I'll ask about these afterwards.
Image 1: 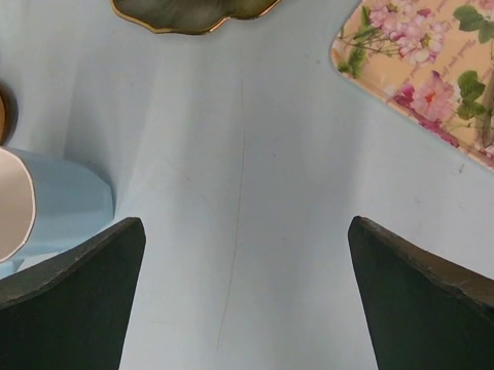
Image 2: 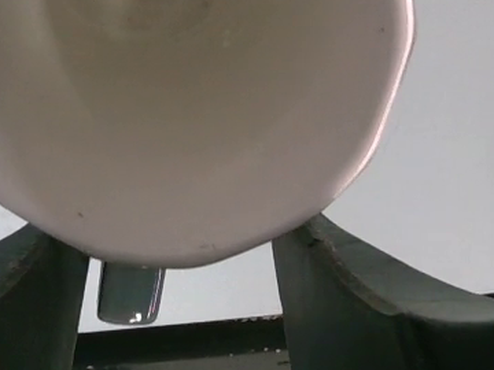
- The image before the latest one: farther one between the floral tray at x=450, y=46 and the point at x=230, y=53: the point at x=230, y=53
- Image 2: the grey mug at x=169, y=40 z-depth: 19 centimetres
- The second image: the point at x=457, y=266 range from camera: 29 centimetres
